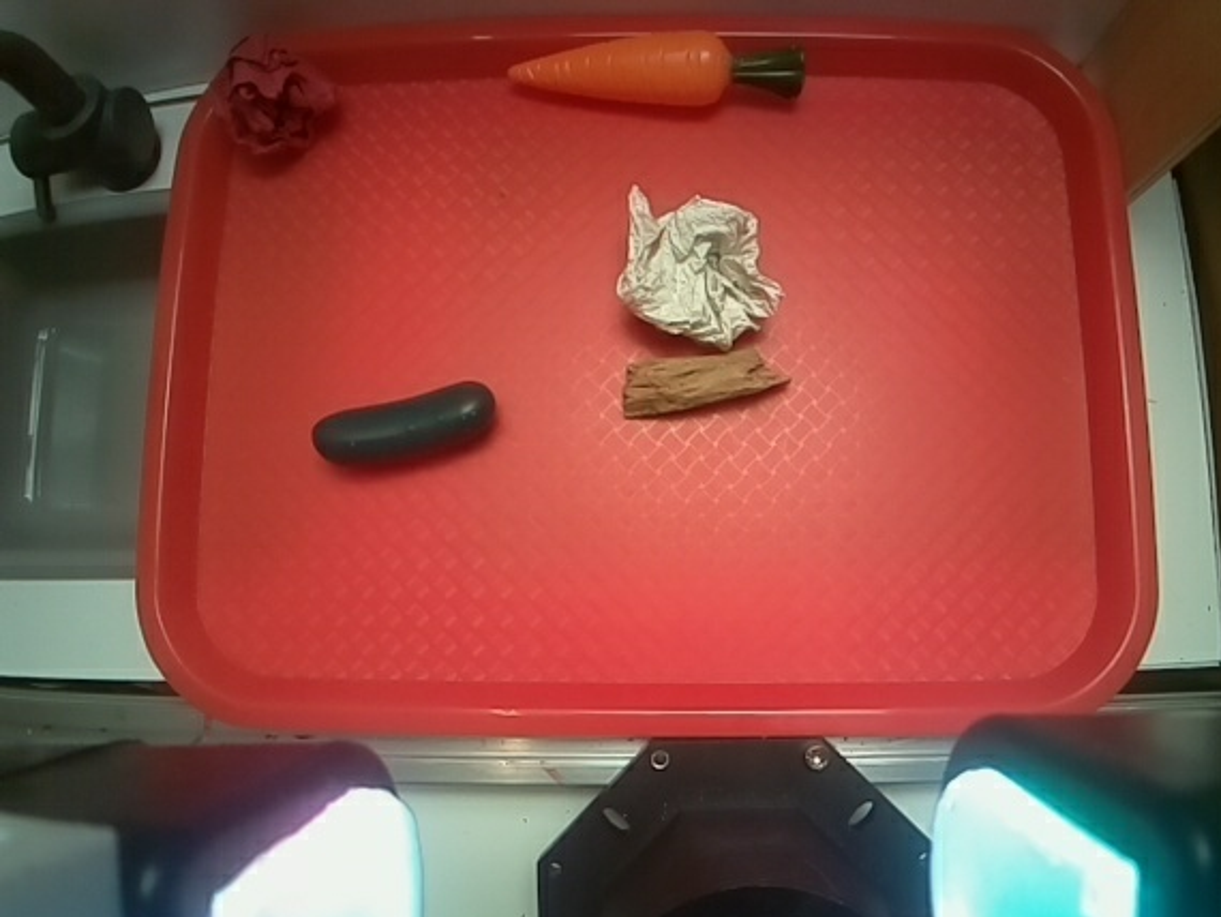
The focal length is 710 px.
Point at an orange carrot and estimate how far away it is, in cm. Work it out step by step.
Location: (643, 71)
Edges: (513, 69), (802, 69)
Size in the image = 802 - 513 = 289 px
Physical size ≈ 12.4 cm
Distance from the camera = focal length * physical size / size in the image = 710 * 12.4 / 289 = 30.5 cm
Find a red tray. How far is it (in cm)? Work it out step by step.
Location: (643, 622)
Edges: (153, 379), (1140, 379)
Size in the image = 1140 - 153 = 987 px
Physical size ≈ 41.0 cm
Distance from the camera = focal length * physical size / size in the image = 710 * 41.0 / 987 = 29.5 cm
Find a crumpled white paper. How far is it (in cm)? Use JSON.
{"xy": [697, 268], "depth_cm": 27.3}
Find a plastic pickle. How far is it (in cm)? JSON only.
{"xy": [403, 423], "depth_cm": 27.6}
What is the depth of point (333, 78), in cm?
30.5
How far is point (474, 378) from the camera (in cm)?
29.4
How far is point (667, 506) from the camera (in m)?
0.288
